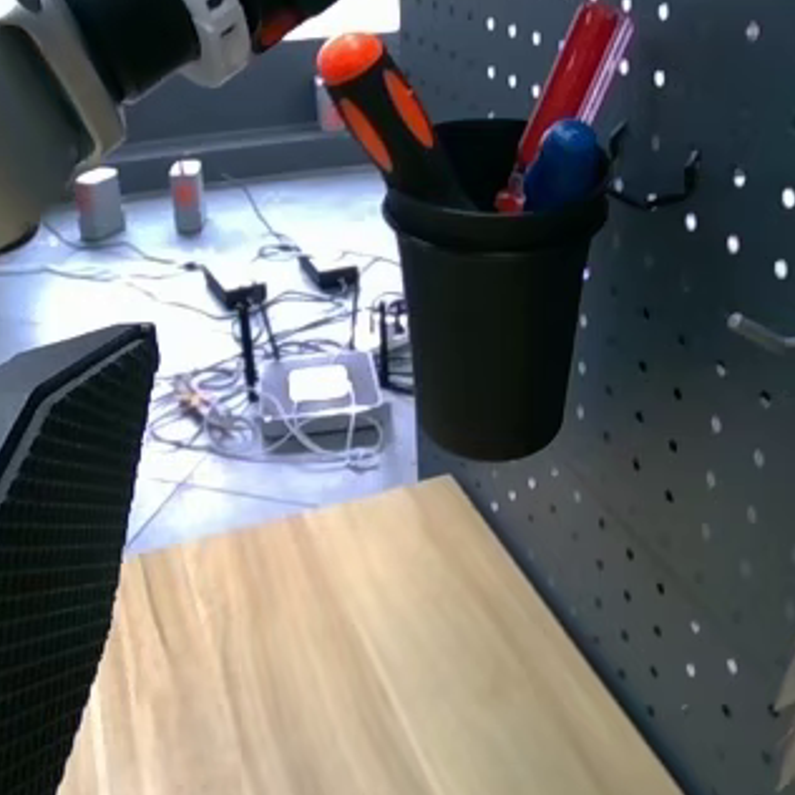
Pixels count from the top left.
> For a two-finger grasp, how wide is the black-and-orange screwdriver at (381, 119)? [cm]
2.3 centimeters
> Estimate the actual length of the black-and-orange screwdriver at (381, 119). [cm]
Estimated 6.2 centimeters.
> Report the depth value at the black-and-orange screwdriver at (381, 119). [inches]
I'd say 12.2 inches.
